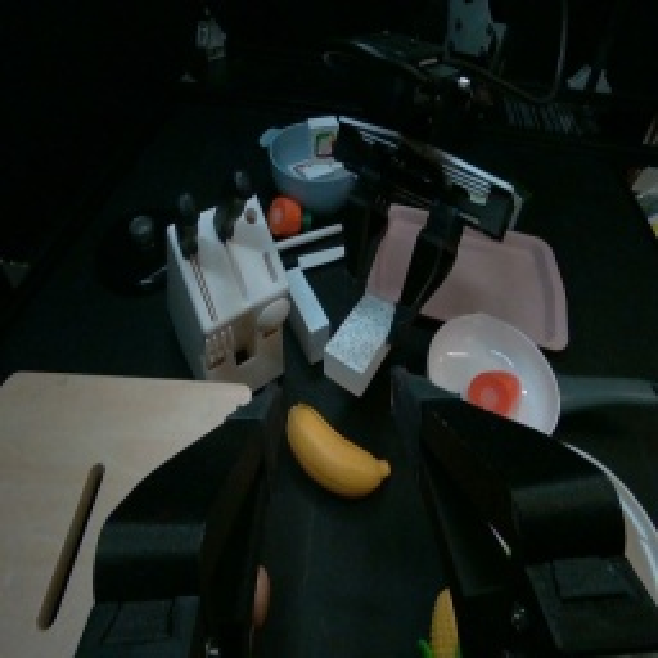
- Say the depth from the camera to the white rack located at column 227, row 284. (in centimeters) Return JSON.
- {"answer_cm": 31}
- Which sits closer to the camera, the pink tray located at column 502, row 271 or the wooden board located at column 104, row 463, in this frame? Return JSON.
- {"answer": "wooden board"}
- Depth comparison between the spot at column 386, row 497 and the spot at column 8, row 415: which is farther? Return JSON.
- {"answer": "spot at column 386, row 497"}
